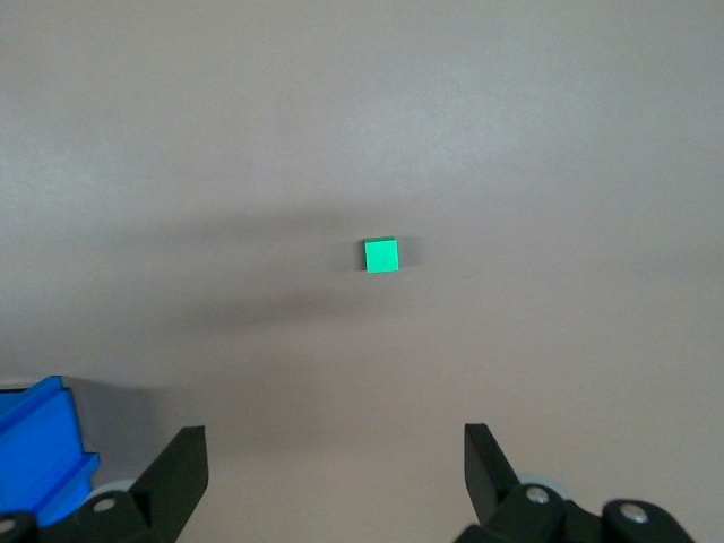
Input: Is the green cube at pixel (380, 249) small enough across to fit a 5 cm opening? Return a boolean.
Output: True
